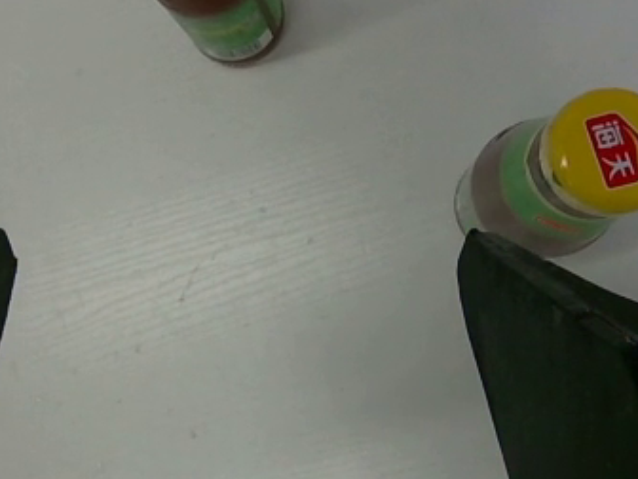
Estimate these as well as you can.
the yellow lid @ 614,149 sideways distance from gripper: Right 10 centimetres
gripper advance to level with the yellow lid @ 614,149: 4 centimetres
